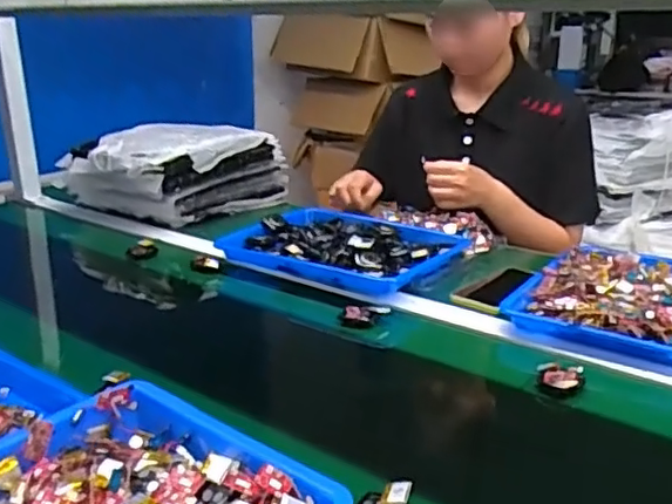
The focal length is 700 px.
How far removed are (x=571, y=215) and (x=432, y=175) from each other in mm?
262

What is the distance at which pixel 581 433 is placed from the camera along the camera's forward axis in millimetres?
1297

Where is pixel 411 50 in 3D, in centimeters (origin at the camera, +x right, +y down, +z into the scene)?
(22.5, -60.3, 208.1)

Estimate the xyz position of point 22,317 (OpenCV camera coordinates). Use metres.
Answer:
(-0.632, 0.131, 1.413)

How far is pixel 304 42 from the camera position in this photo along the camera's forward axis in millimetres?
2234

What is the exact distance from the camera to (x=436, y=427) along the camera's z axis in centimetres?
126.1

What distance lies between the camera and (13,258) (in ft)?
4.591

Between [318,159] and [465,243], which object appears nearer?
[465,243]

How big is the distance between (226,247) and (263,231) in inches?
3.04

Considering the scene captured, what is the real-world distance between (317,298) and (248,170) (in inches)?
16.17

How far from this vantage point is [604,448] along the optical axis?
127.9cm

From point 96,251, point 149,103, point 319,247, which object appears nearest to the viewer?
point 319,247

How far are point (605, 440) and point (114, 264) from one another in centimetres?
95.6

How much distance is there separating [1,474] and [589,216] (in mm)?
980

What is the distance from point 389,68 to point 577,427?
1.238 metres

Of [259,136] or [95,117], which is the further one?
[95,117]

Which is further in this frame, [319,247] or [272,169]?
[272,169]

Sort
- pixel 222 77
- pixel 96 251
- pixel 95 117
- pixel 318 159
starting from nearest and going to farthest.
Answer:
pixel 96 251 < pixel 95 117 < pixel 222 77 < pixel 318 159

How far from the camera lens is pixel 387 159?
4.234 feet

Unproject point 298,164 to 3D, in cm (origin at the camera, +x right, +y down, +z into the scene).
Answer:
(-13.2, -30.9, 245.7)

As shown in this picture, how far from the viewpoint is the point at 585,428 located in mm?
1294

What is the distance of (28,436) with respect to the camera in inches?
20.00

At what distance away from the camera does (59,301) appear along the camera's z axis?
1.447 meters
